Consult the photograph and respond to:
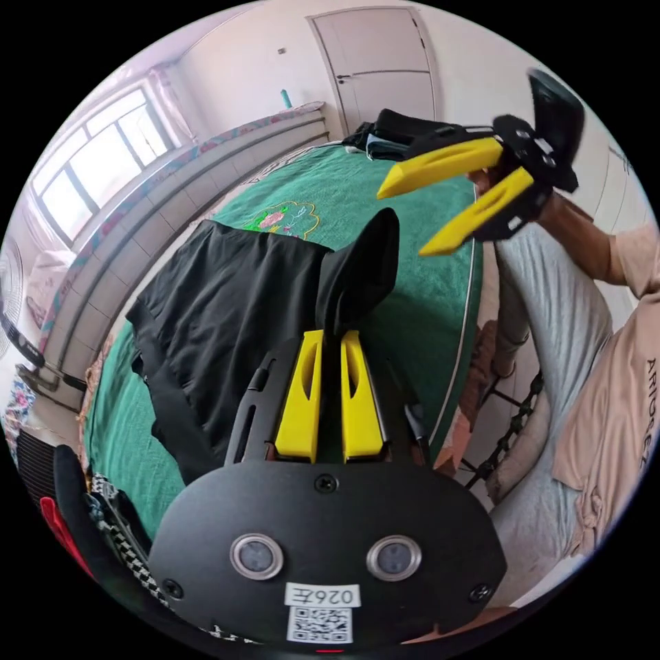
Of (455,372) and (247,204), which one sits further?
(247,204)

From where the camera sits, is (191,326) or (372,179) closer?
(191,326)

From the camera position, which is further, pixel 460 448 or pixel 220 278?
pixel 220 278

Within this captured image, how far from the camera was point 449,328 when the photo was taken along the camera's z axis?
23.8 cm

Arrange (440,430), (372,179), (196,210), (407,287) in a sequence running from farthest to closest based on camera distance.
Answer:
(196,210)
(372,179)
(407,287)
(440,430)

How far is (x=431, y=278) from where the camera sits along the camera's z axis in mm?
281

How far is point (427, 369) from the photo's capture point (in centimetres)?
22.2

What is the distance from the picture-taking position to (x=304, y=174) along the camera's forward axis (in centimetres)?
63.7

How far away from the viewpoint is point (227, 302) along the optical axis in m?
0.328

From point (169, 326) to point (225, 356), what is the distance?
229 mm

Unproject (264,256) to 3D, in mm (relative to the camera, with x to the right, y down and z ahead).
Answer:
(-138, -163, 358)

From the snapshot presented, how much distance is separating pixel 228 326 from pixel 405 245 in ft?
1.144

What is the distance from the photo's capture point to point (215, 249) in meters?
0.422

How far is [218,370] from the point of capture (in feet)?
0.851

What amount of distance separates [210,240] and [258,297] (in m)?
0.347

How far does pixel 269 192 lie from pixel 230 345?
675 millimetres

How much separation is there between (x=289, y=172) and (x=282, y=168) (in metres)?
0.124

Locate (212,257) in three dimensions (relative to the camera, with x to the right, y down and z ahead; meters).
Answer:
(-0.312, -0.203, 0.418)

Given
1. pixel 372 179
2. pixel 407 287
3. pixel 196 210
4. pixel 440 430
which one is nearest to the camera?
pixel 440 430

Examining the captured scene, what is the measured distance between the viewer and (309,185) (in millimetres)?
560

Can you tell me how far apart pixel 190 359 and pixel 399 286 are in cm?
37.7

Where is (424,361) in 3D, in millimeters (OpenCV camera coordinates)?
(117, 33, 227)

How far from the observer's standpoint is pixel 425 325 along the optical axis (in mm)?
249
